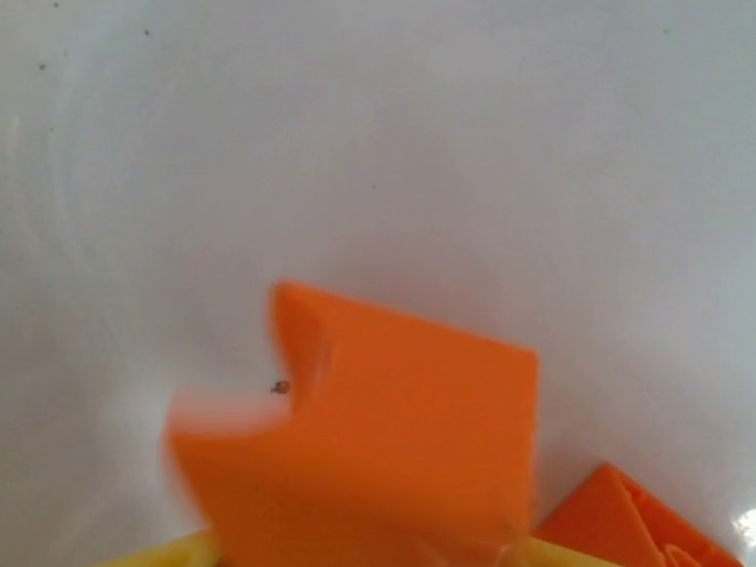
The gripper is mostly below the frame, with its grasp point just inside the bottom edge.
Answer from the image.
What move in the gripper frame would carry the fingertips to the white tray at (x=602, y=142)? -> right 4 cm, up 6 cm, forward 2 cm
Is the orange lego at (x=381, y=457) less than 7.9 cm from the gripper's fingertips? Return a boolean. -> true
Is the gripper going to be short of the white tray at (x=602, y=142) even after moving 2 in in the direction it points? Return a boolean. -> false
